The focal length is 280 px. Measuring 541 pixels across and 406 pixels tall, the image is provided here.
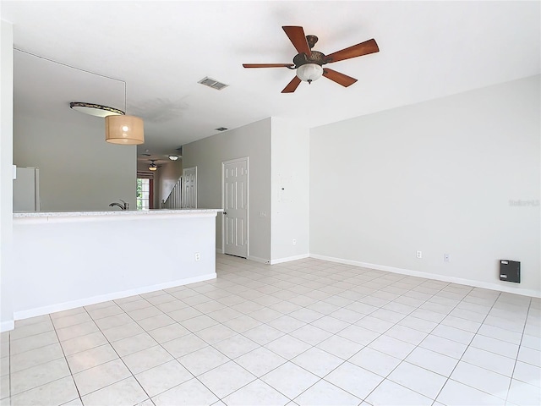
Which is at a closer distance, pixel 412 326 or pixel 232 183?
pixel 412 326

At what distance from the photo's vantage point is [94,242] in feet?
11.0

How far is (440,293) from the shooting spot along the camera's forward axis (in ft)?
12.4

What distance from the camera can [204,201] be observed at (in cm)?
734

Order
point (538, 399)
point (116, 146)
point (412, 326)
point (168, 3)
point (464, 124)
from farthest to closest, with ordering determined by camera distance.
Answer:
1. point (116, 146)
2. point (464, 124)
3. point (412, 326)
4. point (168, 3)
5. point (538, 399)

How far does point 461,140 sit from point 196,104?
420 centimetres

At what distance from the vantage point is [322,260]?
19.3ft

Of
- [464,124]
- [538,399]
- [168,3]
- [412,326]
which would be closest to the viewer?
[538,399]

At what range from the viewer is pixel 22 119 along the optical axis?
17.8 feet

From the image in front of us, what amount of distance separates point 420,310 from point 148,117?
5544 mm

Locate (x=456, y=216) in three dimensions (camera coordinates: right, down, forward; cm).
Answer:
(280, 20, 421)

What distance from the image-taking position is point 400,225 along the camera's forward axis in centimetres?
480

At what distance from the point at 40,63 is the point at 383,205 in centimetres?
531

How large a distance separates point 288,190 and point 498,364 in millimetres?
4193

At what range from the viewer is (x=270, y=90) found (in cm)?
409

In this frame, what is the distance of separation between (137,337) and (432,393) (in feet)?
7.73

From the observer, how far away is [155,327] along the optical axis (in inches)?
107

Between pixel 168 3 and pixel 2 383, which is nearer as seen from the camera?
pixel 2 383

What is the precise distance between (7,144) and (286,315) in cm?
318

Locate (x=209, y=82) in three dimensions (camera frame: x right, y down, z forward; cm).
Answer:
(-84, -165, 382)

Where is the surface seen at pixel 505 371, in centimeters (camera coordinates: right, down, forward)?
(171, 122, 202)

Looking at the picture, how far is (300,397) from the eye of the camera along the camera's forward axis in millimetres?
1739

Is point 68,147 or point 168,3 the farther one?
point 68,147
